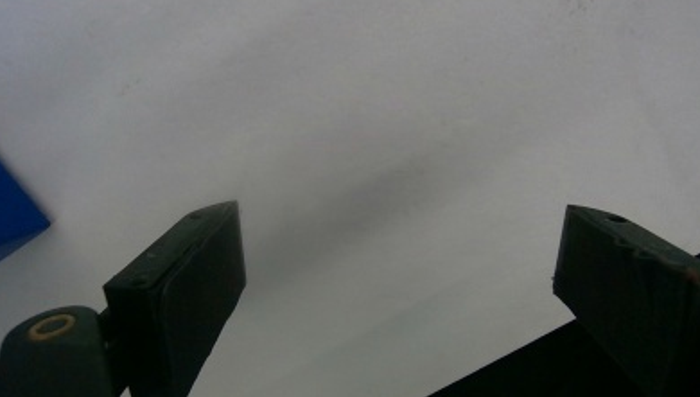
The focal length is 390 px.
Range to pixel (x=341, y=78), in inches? 6 in
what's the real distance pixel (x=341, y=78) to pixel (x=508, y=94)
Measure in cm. 6 cm
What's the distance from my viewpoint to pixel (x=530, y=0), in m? 0.14 m
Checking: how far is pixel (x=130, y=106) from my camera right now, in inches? 6 in
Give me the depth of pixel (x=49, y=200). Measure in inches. 6 in
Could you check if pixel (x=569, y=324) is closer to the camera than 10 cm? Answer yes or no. No
